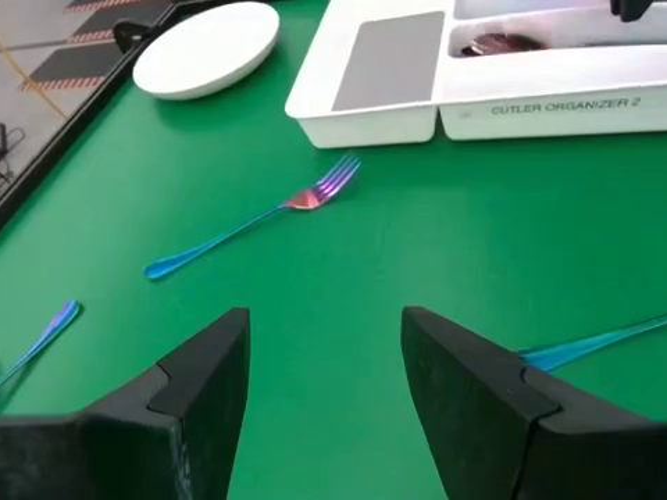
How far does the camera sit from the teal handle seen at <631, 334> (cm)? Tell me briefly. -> 24.8 centimetres.
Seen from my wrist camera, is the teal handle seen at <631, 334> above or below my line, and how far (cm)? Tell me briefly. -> Roughly 7.0 centimetres down.
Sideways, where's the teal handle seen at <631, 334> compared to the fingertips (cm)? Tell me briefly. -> Best guess: 18.0 centimetres right.
